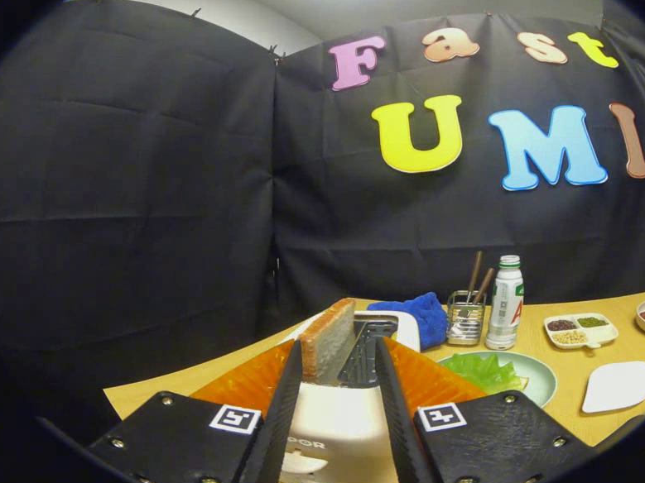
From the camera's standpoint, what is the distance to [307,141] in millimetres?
1012

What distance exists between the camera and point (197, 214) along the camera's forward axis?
2.745ft

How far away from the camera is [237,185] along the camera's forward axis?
0.97m

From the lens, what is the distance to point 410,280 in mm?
829

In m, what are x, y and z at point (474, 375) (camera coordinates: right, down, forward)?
(0.214, 0.227, 0.301)

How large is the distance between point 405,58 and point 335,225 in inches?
32.49

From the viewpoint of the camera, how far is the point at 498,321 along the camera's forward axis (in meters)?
0.39

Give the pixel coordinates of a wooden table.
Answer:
(641,344)

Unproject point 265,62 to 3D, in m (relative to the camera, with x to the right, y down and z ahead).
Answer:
(-0.297, -0.984, 1.011)

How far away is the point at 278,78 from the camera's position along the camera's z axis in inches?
42.73

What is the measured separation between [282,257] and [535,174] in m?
0.99

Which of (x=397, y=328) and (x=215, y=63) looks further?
(x=215, y=63)

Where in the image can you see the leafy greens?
[488,371]

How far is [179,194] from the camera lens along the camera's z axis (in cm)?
77.7

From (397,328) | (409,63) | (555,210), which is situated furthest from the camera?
(409,63)

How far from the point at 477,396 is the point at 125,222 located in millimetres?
846

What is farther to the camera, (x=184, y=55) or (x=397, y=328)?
(x=184, y=55)

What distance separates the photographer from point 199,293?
837mm

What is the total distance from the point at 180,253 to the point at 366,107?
34.57 inches
